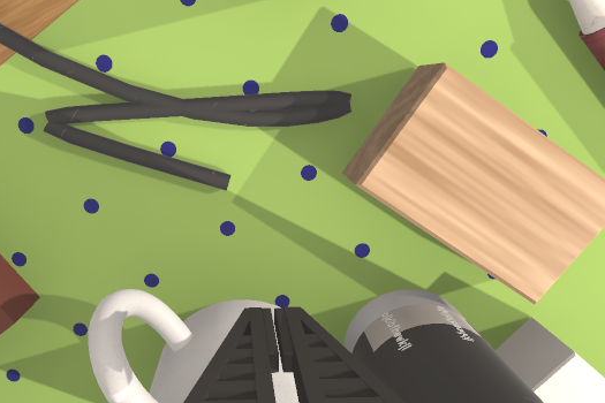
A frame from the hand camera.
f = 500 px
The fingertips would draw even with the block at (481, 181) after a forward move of 4.7 centimeters.
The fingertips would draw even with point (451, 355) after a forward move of 2.1 centimeters.
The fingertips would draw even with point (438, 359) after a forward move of 2.0 centimeters.
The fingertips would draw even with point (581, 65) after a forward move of 7.4 centimeters.
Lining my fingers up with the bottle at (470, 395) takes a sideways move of 5.6 centimeters to the right.
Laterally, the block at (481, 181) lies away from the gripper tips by 7.5 centimeters to the right.
